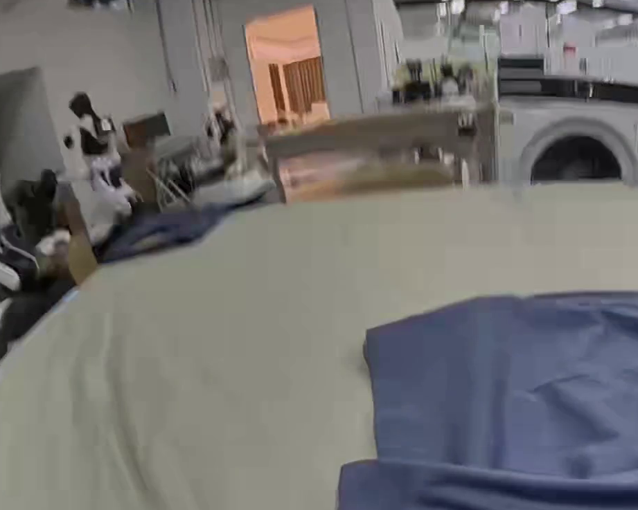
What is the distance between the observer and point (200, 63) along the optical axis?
541.9 centimetres

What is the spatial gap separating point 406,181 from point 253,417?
4.703ft

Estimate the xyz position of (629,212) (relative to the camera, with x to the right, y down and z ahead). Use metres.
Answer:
(0.570, -0.119, 0.595)

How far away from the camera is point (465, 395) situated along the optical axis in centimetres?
26.3

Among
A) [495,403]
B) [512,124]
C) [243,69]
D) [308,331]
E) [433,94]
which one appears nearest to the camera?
[495,403]

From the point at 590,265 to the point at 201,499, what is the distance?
512 mm

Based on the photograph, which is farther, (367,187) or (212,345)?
(367,187)

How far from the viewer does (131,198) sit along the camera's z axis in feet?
11.397

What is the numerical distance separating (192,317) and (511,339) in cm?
41.0

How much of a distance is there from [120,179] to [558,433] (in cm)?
391.2

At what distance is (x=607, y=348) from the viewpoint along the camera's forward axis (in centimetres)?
26.7

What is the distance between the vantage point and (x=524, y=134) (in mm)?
1164

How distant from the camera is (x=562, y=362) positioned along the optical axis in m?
0.268

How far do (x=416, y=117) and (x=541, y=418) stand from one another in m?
1.244

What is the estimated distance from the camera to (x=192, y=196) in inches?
158.56

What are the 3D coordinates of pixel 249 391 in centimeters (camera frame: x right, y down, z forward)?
(-6.8, 12.3, 35.4)

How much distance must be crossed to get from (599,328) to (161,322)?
0.543m

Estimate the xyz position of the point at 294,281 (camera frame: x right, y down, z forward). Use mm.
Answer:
(-34, 37, 558)

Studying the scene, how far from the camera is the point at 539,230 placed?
22.50 inches

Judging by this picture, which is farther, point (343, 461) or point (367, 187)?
point (367, 187)

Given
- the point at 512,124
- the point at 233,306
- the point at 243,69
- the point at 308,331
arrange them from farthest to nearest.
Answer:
the point at 243,69
the point at 512,124
the point at 233,306
the point at 308,331

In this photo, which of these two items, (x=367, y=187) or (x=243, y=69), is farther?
(x=243, y=69)

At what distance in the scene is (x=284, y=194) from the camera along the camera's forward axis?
1806 millimetres
